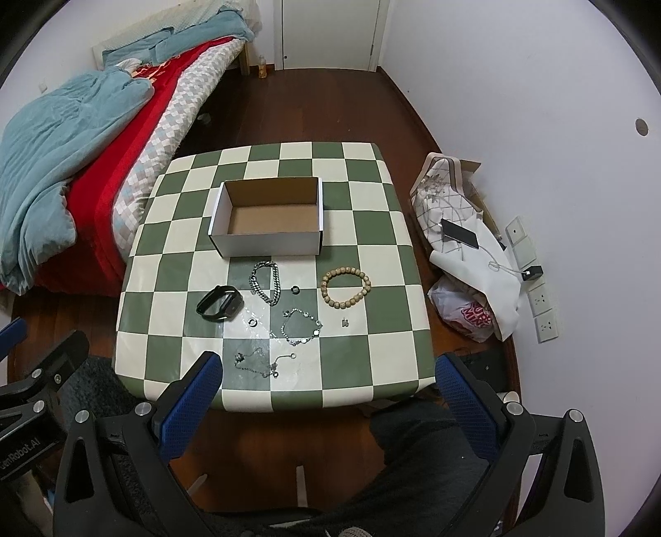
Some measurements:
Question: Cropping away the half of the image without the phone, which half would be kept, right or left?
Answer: right

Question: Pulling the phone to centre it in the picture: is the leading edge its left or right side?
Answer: left

